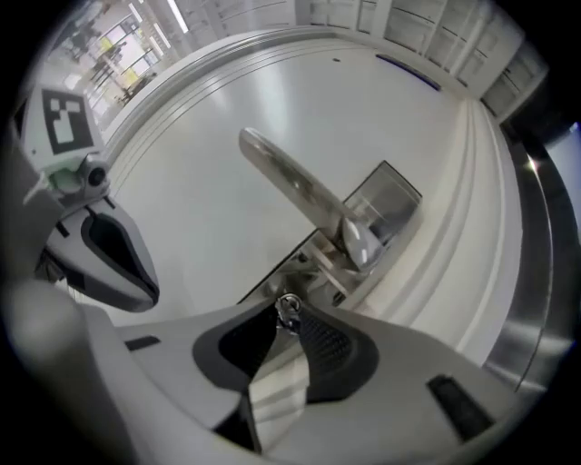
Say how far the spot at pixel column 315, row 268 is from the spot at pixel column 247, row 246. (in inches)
3.0 inches.
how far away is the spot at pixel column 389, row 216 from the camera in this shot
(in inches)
4.9 inches.
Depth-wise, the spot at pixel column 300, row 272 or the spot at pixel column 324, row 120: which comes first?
The spot at pixel column 300, row 272.
